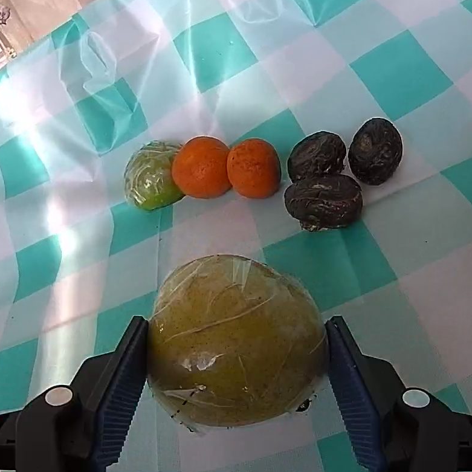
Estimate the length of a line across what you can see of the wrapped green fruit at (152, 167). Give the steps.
Actual size ≈ 5.4 cm
Endpoints: (151, 141), (155, 209)
Size in pixels = √((155 - 151)² + (209 - 141)²) = 68 px
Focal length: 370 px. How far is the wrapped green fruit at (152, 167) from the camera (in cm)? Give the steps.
Distance from the camera = focal length × actual size / size in pixels = 370 × 5.4 / 68 = 29.4 cm
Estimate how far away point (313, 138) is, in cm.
21.8
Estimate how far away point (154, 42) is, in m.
0.28
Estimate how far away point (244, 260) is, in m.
0.12
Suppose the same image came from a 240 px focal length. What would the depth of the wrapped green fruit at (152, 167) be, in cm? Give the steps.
Distance from the camera = focal length × actual size / size in pixels = 240 × 5.4 / 68 = 19.1 cm
